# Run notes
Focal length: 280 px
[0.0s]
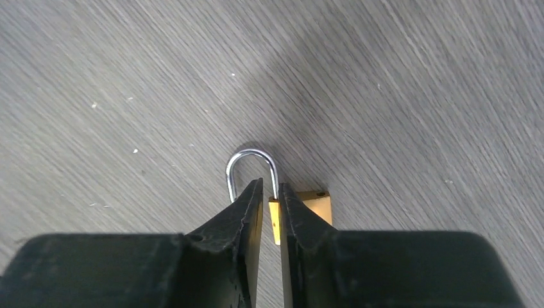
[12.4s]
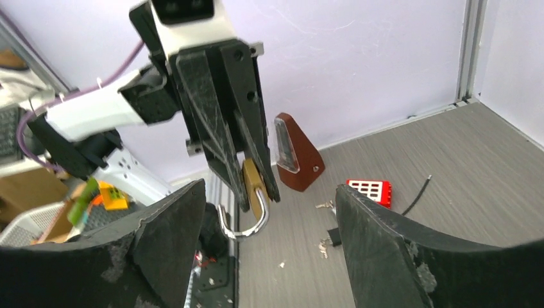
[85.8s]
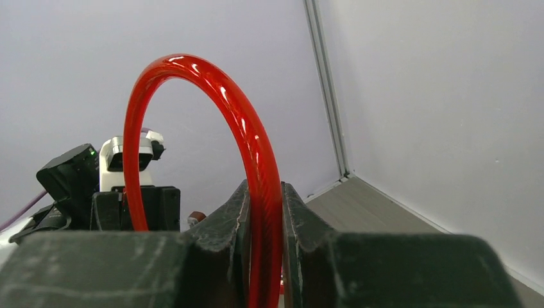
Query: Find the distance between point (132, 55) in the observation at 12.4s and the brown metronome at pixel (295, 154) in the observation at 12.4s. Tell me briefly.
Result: 43.3 centimeters or so.
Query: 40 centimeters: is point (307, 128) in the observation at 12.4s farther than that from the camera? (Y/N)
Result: Y.
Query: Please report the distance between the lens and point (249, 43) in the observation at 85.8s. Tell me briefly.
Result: Roughly 74.7 centimeters from the viewpoint.
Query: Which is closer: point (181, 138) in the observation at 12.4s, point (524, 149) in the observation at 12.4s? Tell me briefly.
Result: Should be point (524, 149) in the observation at 12.4s.
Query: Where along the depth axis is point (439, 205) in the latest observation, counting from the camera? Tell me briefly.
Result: Looks like 67.9 centimeters.
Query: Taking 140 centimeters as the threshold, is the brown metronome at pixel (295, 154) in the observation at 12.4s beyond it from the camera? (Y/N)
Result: N.
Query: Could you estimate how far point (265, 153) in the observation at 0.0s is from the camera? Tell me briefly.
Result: About 16.0 centimeters.
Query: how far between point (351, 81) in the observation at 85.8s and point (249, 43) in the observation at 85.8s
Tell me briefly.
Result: Roughly 30.1 centimeters in a straight line.
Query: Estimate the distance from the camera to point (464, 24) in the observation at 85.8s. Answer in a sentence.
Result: The camera is 45.2 centimeters from point (464, 24) in the observation at 85.8s.
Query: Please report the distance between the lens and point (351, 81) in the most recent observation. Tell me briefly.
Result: 78.1 centimeters or so.
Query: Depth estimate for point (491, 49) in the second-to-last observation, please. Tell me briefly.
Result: 67.4 centimeters from the camera.
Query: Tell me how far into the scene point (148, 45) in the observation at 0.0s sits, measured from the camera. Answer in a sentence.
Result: The camera is 14.8 centimeters from point (148, 45) in the observation at 0.0s.
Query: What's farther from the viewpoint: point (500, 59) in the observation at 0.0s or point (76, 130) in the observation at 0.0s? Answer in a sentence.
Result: That's point (76, 130) in the observation at 0.0s.
